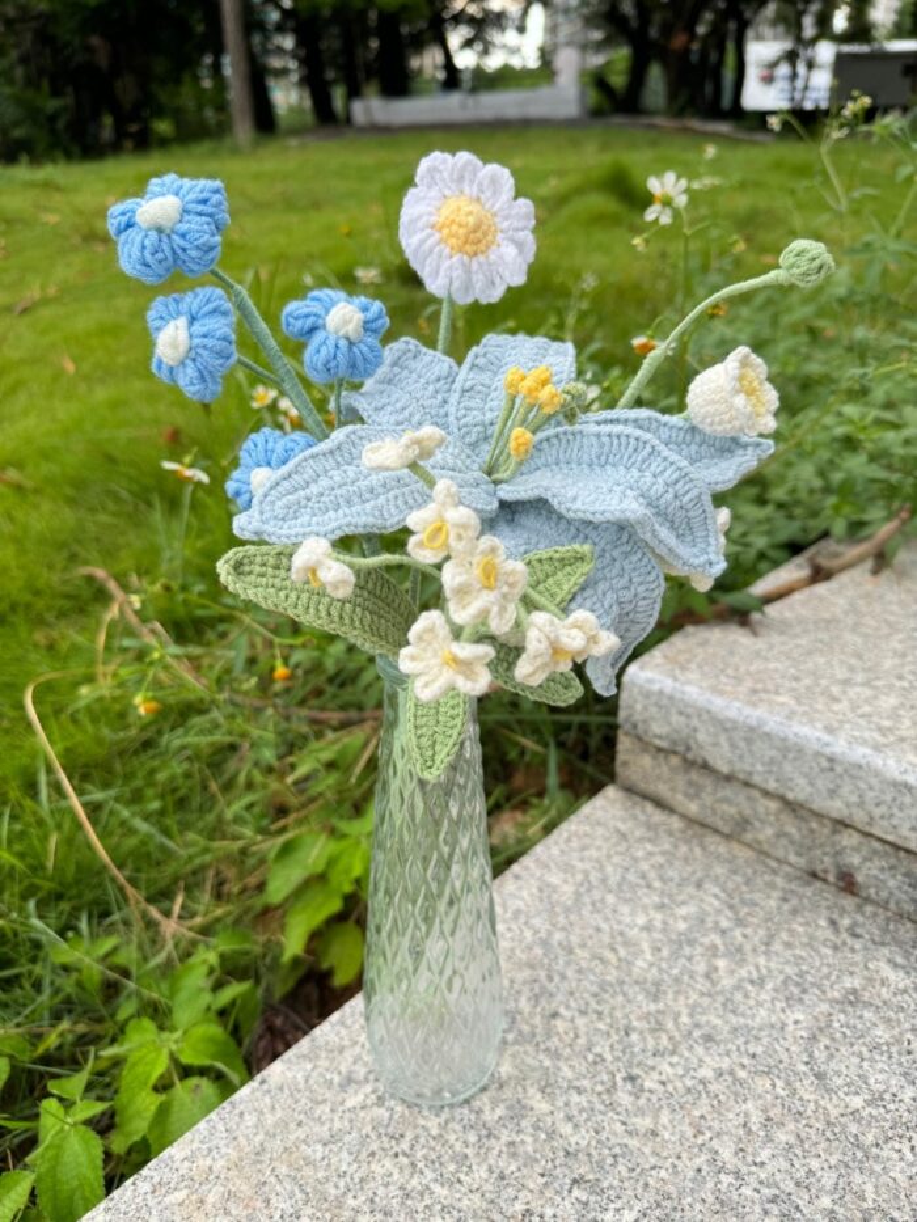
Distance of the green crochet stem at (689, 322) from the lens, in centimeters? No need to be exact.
About 63 cm.
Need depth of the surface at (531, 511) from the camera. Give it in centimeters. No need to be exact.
About 64 cm.
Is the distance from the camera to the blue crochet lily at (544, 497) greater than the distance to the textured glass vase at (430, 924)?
Nope.
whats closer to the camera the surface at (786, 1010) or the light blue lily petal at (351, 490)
The light blue lily petal at (351, 490).
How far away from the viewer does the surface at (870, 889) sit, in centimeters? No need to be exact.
About 94 cm.
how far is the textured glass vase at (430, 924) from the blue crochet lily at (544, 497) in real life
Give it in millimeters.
About 239 mm.
